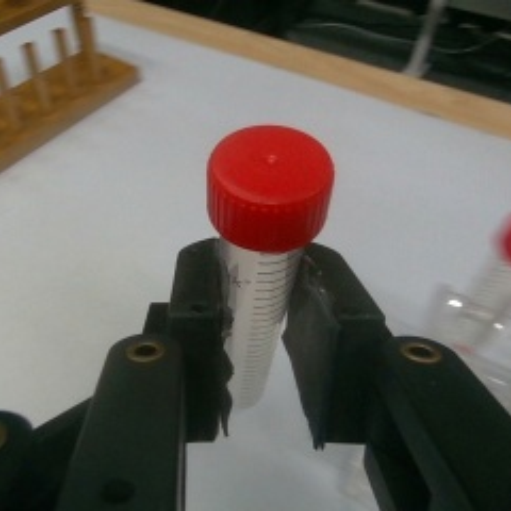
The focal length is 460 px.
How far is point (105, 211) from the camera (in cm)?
32.9
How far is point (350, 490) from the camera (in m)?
0.211
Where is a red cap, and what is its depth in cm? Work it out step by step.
Pixel: (269, 165)
Edges: (271, 126), (271, 252)
Apparent size = 252 - 126 = 126 px
Actual size ≈ 1.9 cm
Depth = focal length × actual size / apparent size = 460 × 1.9 / 126 = 6.9 cm
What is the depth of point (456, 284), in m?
0.289
